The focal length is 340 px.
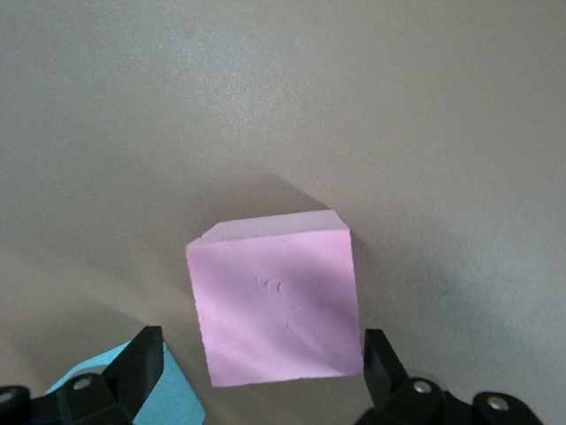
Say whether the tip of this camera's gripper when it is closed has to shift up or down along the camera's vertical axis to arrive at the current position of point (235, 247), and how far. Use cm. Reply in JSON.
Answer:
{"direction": "up", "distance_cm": 5.0}

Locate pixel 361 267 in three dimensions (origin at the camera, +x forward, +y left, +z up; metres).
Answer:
(0.189, -0.042, -0.028)

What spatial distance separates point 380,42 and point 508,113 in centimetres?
7.5

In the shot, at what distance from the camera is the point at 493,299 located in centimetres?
18.9

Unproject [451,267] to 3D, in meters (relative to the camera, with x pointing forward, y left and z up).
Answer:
(0.187, -0.091, -0.028)

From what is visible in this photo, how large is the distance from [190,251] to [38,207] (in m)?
0.12

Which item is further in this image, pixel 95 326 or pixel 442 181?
pixel 95 326

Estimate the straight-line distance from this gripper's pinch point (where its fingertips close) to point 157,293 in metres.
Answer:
0.07

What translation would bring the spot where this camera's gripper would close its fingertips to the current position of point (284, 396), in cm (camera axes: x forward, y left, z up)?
(3.9, -0.9, -4.5)

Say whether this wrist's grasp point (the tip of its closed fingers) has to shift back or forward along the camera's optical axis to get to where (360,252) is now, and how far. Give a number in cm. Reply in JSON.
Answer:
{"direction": "forward", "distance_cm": 2.4}

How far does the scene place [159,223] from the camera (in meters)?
0.19

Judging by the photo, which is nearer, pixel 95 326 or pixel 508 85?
pixel 508 85

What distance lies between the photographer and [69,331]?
0.20 metres

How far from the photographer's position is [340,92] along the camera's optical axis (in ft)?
0.58

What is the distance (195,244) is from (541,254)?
0.595ft

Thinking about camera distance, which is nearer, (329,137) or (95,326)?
(329,137)

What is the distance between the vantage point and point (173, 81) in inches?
7.02

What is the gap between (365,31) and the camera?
17.1 cm

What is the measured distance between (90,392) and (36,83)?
0.17 m

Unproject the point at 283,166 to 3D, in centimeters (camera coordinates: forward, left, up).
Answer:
(18.3, 0.1, 2.7)

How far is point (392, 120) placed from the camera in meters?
0.18

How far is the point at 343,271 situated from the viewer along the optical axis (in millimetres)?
132

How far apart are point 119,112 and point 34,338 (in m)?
0.14

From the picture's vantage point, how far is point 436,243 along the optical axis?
0.19 m

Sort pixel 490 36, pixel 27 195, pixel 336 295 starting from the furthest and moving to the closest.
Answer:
pixel 27 195 > pixel 490 36 > pixel 336 295

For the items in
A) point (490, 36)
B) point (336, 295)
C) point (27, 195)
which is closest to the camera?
point (336, 295)

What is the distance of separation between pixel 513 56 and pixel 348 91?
0.08 meters
